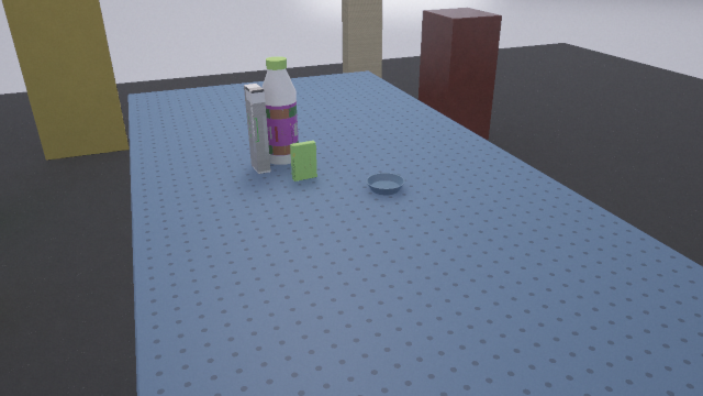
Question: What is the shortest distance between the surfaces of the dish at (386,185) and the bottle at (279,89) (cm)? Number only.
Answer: 14.0

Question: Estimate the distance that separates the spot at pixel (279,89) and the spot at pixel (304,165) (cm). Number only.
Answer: 11.7

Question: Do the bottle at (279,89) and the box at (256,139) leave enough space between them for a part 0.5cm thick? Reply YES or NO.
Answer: YES

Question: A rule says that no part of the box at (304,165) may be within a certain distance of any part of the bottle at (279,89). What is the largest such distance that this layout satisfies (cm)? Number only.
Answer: 5.6

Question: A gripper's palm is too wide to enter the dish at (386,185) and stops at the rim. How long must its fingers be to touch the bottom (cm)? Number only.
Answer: 0.9

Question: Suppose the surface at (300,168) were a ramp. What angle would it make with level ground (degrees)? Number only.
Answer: 90

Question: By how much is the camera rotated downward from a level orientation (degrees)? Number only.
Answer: 27

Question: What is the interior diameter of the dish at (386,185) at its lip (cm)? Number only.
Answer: 5.0

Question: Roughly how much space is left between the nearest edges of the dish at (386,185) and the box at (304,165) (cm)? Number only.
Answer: 7.8

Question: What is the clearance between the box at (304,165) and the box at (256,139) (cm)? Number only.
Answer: 4.4

